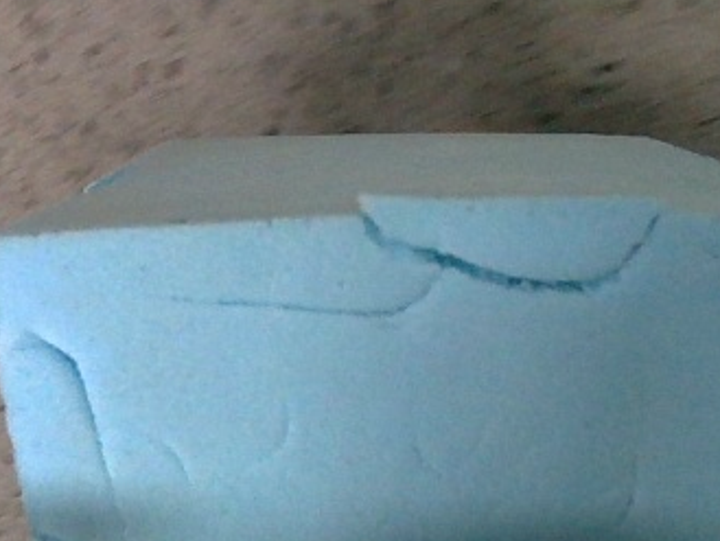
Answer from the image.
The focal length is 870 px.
### What is the distance between the camera and the spot at (x=237, y=101)?
(a) 34.8 cm (b) 53.7 cm (c) 22.6 cm (d) 14.6 cm
(d)

### Can you see whether the spot at (x=163, y=469) or the spot at (x=95, y=174) is farther from the camera?
(a) the spot at (x=163, y=469) (b) the spot at (x=95, y=174)
(b)

### please estimate depth for the spot at (x=147, y=268)
(a) 5.4 cm (b) 19.4 cm (c) 10.2 cm
(a)

### Camera-to-spot at (x=456, y=12) range?
(a) 27.2 cm (b) 52.2 cm (c) 14.1 cm (d) 100.3 cm
(c)

### How do the spot at (x=29, y=99) and the spot at (x=710, y=314) compare, which is closer to the camera?
(a) the spot at (x=29, y=99) (b) the spot at (x=710, y=314)
(b)

### How far does the spot at (x=710, y=314) sit from the spot at (x=147, y=268)?
(a) 6.9 cm (b) 13.6 cm (c) 26.9 cm (d) 3.5 cm
(d)

